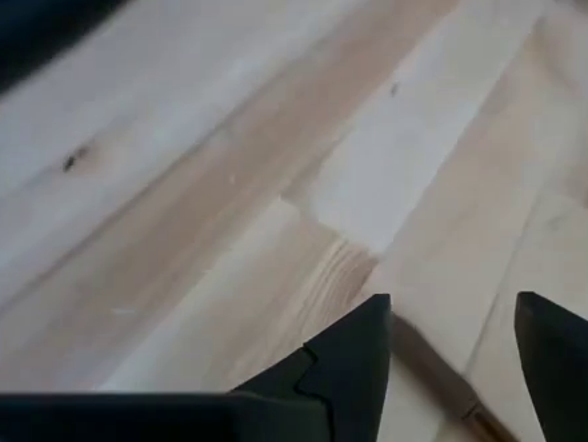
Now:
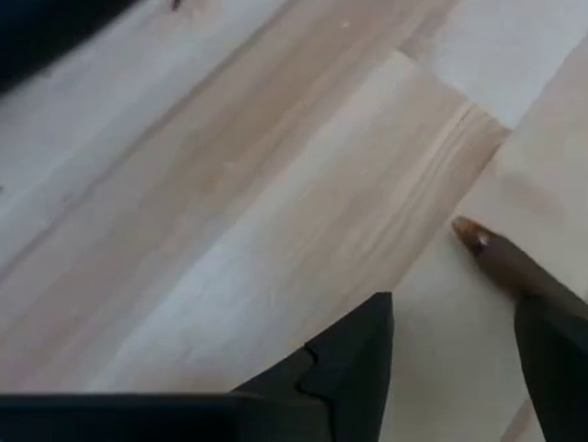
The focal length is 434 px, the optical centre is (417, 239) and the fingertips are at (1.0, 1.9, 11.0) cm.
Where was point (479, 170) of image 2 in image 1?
[353, 296]
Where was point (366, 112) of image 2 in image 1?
[251, 253]
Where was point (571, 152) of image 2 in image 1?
[430, 273]
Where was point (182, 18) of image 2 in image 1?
[73, 177]
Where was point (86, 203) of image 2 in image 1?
out of view
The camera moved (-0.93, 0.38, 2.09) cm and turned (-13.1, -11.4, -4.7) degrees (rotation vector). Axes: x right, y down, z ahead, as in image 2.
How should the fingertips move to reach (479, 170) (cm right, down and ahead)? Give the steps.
In image 1: (353, 296)
Lens distortion: small
With the camera's turn undone = (353, 296) rotated by (13.1, 11.4, 4.7) degrees = (440, 194)
Disparity in x = 440 − 479 = -39 px
Pixels from centre = 440 − 417 = 23 px
Depth = (focal length × move right − pixels from centre × move ahead) / disparity = (434 × (-0.93) − 23 × 2.09) / (-39) = (-403.62 − 48.07) / (-39) = -451.69 / (-39) = 11.6 cm
Right of the camera = (x − centre x) × depth / focal length = (479 − 417) × 11.6 / 434 = 1.7 cm
Down from the camera = (y − centre y) × depth / focal length = (170 − 239) × 11.6 / 434 = -1.8 cm
Offset = (right, down, depth) − fingertips = (1.7, -1.8, 11.6) − (1.0, 1.9, 11.0) = (0.7, -3.7, 0.6) cm
Is that point where the fingertips would close? no
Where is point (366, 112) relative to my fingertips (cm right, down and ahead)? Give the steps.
In image 1: (251, 253)
Lens distortion: small
With the camera's turn undone = (251, 253) rotated by (13.1, 11.4, 4.7) degrees = (345, 145)
Disparity in y = 145 − 112 = 33 px
Pixels from centre = 145 − 239 = -94 px
Depth = (focal length × move down − pixels from centre × move ahead) / disparity = (434 × 0.38 − (-94) × 2.09) / 33 = (164.92 − (-196.46)) / 33 = 361.38 / 33 = 11.0 cm
Right of the camera = (x − centre x) × depth / focal length = (366 − 417) × 11.0 / 434 = -1.3 cm
Down from the camera = (y − centre y) × depth / focal length = (112 − 239) × 11.0 / 434 = -3.2 cm
Offset = (right, down, depth) − fingertips = (-1.3, -3.2, 11.0) − (1.0, 1.9, 11.0) = (-2.3, -5.1, 0.0) cm
Is that point where the fingertips would close? no
